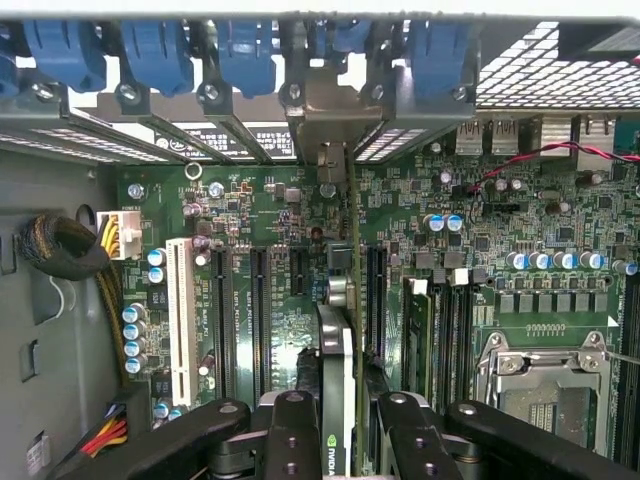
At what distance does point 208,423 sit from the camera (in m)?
0.091

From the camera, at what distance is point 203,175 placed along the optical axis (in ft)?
0.672

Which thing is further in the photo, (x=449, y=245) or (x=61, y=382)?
(x=449, y=245)

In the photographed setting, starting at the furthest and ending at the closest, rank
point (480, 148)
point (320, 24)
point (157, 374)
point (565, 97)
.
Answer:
point (157, 374), point (480, 148), point (565, 97), point (320, 24)

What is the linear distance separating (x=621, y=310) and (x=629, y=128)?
9.8 cm

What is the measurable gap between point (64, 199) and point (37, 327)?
0.183 ft

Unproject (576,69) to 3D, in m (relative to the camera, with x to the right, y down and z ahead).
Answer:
(0.080, -0.055, 0.122)

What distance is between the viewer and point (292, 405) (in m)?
0.101

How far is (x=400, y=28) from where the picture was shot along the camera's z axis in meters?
0.089

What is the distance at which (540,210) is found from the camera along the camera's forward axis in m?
0.210

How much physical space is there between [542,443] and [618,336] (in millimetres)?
179

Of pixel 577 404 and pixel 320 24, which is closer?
pixel 320 24

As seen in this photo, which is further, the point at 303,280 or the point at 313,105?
the point at 303,280

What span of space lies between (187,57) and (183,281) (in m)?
0.132

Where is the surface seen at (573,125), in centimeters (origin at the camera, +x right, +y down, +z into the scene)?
(11.8, -5.5, 18.1)

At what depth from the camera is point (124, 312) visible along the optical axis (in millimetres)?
202

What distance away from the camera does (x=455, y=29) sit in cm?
8.1

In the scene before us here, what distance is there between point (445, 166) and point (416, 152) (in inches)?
0.67

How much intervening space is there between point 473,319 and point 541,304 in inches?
1.41

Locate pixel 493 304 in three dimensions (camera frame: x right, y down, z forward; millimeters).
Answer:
(95, 33, 214)

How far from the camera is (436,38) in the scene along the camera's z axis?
0.082m

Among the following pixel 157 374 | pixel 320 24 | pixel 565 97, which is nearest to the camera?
pixel 320 24

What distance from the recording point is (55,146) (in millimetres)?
138
